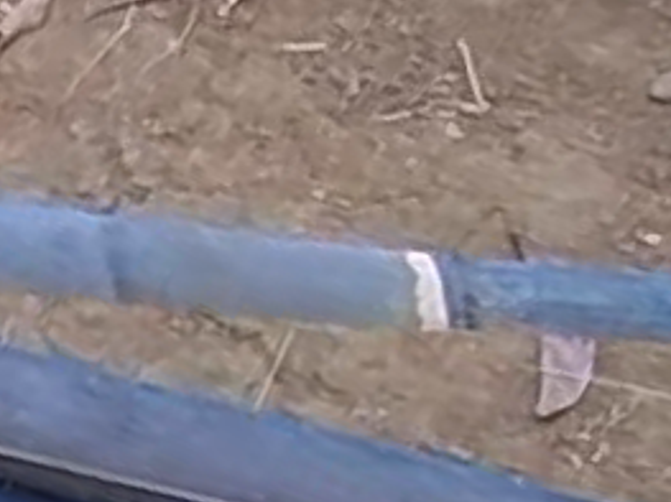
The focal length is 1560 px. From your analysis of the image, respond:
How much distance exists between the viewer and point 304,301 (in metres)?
0.466

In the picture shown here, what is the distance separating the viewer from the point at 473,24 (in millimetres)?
894

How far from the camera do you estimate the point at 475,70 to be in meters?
0.868

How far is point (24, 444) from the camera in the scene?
1.324ft

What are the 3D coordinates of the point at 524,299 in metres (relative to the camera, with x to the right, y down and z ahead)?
(0.061, 0.016, 0.505)

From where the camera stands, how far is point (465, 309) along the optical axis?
0.489 meters

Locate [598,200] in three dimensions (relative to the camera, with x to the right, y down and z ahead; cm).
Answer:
(13.4, -2.6, 79.5)

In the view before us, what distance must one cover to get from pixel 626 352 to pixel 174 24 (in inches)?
13.02

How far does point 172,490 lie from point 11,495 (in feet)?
0.140

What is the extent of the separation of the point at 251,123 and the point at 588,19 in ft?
0.704

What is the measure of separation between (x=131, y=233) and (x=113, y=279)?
19 mm

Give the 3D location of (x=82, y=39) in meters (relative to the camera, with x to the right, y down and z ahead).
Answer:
(-0.141, -0.118, 0.862)

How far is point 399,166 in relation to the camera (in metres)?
0.814

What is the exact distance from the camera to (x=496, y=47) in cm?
88.2

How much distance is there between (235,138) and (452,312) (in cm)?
35.2

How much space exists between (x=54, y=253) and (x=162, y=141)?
38.4 centimetres

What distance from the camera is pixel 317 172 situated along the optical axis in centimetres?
81.2

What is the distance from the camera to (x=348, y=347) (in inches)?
28.13
